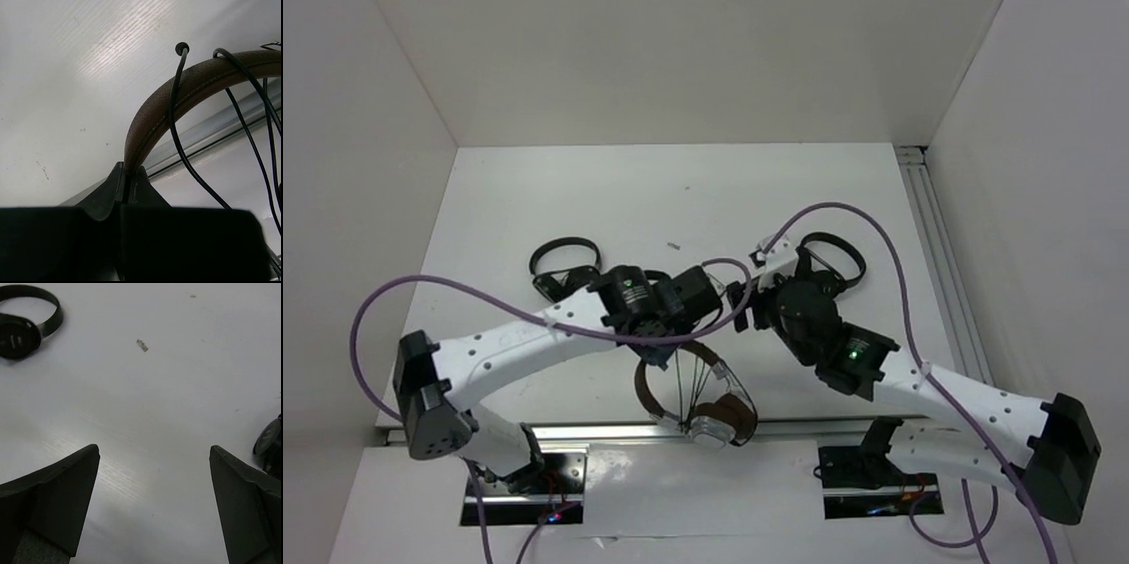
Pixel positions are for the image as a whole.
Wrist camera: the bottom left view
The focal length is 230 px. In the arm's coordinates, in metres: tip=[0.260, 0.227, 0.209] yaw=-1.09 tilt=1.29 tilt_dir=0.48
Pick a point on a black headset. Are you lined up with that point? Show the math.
Black headset: pixel (12, 324)
Where the gripper would land if lowered vertically: (157, 491)
Offset right in the image ~ -0.229 m
Offset up in the image ~ 0.237 m
Image right, in the arm's axes = (cos(yaw), sin(yaw)) = (cos(-1.09), sin(-1.09)) = (0.462, -0.887)
Image up, in the arm's axes = (-sin(yaw), cos(yaw)) = (0.887, 0.462)
Move = offset right * image right + offset up * image up = -0.229 * (0.462, -0.887) + 0.237 * (0.887, 0.462) = (0.104, 0.313) m
New position = tip + move = (0.260, 0.227) + (0.104, 0.313) = (0.364, 0.540) m
Length of the move = sqrt(0.104**2 + 0.313**2) = 0.330 m
Lined up (within 0.02 m)? 0.330 >= 0.02, so no
